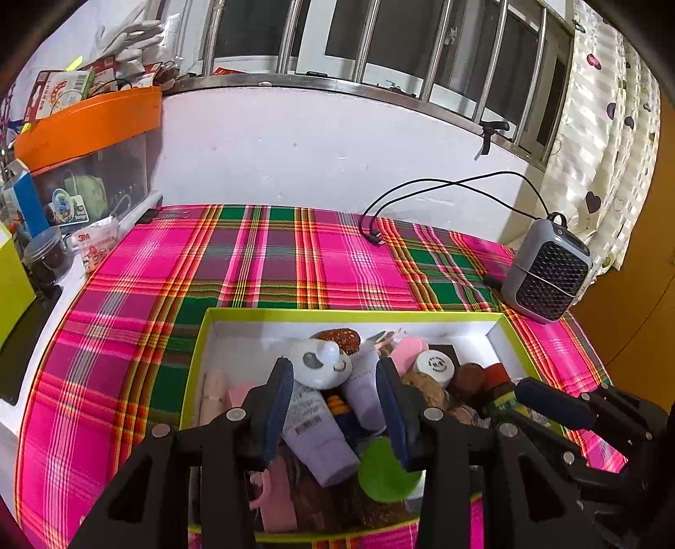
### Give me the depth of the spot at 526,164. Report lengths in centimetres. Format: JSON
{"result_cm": 47.2}

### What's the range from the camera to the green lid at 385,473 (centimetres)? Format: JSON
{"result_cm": 9.8}

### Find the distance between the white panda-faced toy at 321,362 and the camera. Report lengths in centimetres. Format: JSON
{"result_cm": 14.3}

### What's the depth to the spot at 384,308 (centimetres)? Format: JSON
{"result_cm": 25.9}

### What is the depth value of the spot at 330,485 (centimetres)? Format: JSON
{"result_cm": 10.0}

